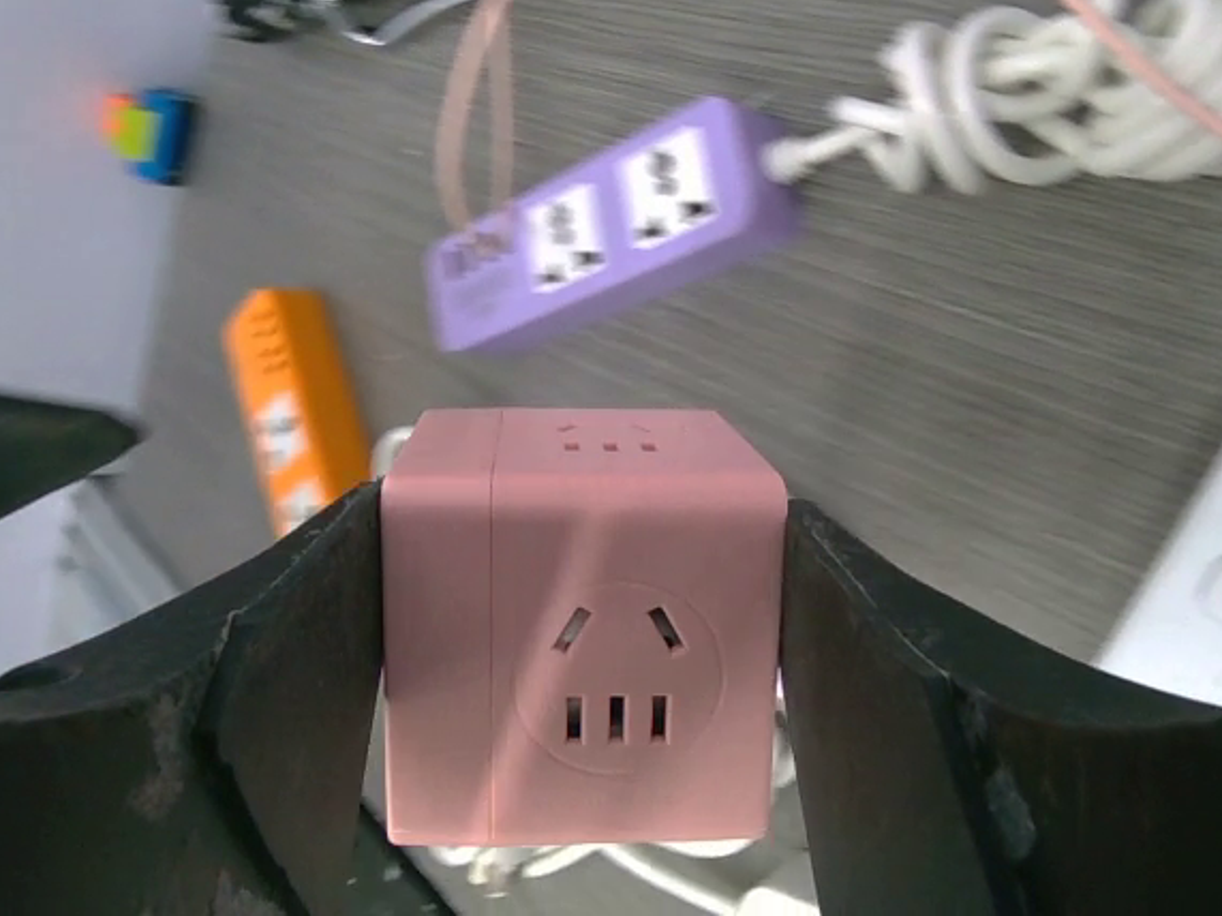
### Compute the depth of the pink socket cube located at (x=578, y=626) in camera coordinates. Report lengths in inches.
About 5.2 inches.

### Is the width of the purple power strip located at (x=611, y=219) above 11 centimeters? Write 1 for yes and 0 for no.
0

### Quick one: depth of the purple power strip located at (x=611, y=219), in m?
About 0.333 meters.

